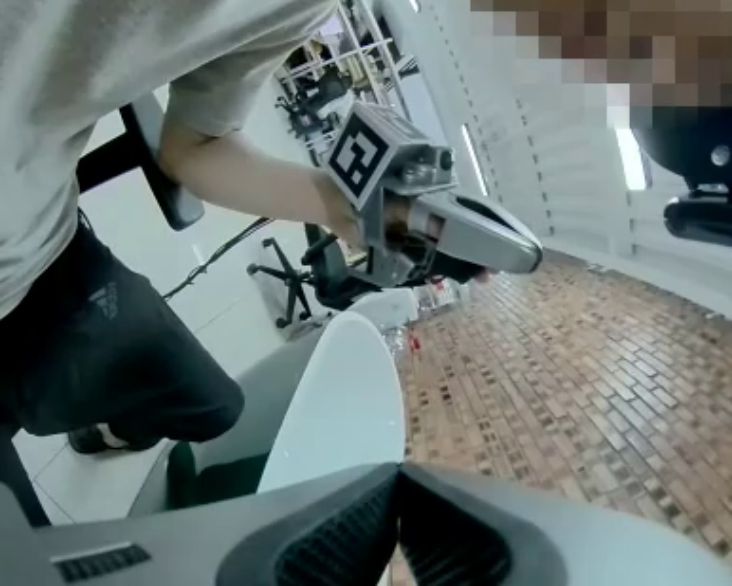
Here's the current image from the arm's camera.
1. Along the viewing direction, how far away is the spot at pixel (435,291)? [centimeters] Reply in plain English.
The camera is separated from the spot at pixel (435,291) by 222.8 centimeters.
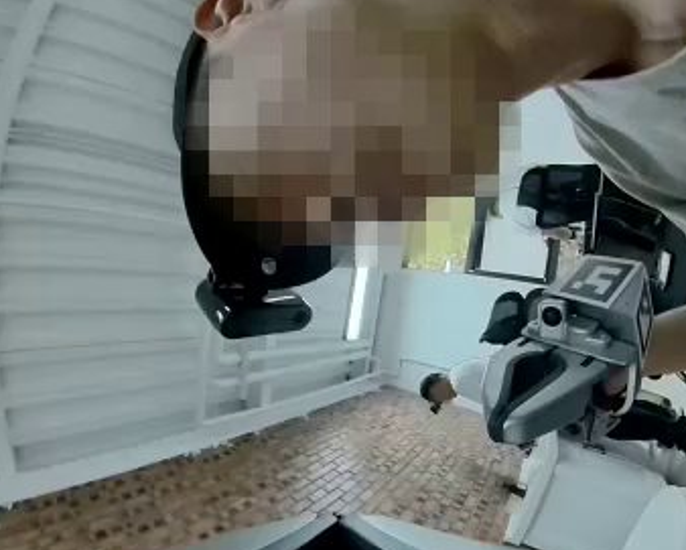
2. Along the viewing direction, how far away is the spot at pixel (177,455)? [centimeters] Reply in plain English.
The camera is separated from the spot at pixel (177,455) by 133.9 centimeters.
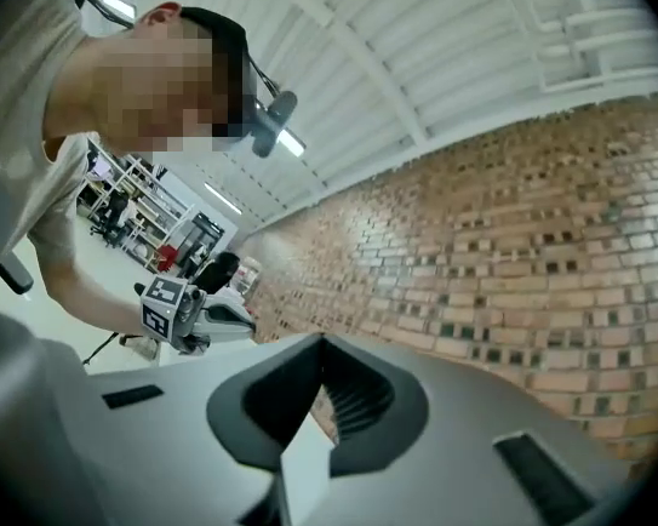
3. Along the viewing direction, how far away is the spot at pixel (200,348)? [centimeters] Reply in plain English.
The camera is separated from the spot at pixel (200,348) by 29.3 centimeters.
